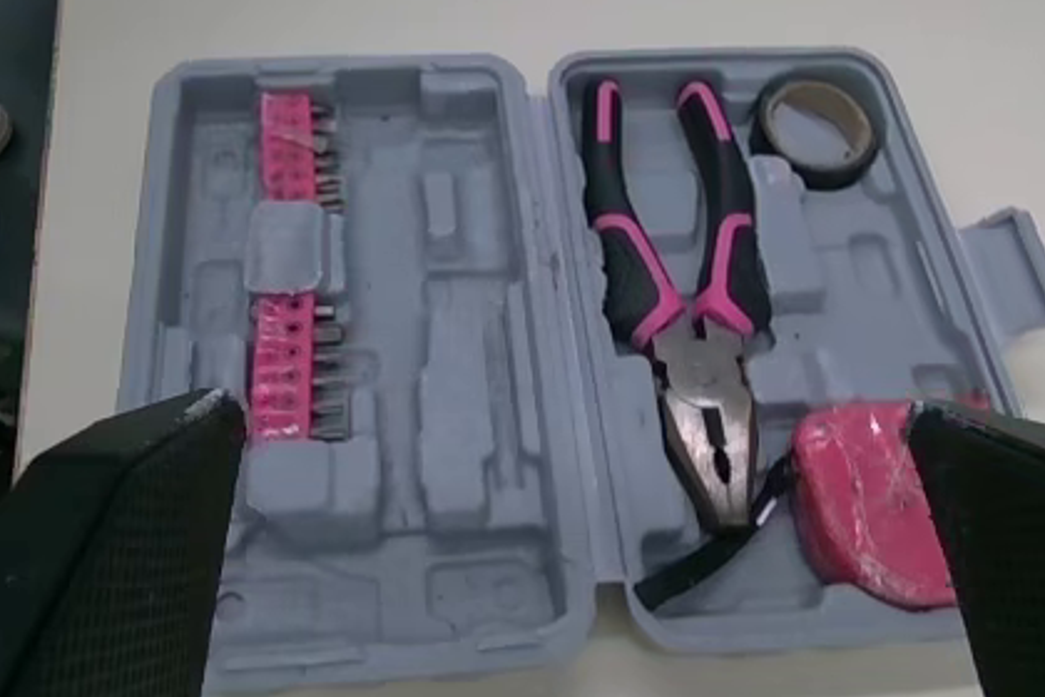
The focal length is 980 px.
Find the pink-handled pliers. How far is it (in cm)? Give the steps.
Location: (692, 342)
Endpoints: (605, 314), (765, 288)
Size in the image = sqrt((765 - 605)^2 + (314 - 288)^2) = 162 px
True size ≈ 4.9 cm
Depth = focal length * true size / size in the image = 980 * 4.9 / 162 = 29.6 cm
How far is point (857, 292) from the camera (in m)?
0.305
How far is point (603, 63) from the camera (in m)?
0.324
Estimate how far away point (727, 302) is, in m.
0.282
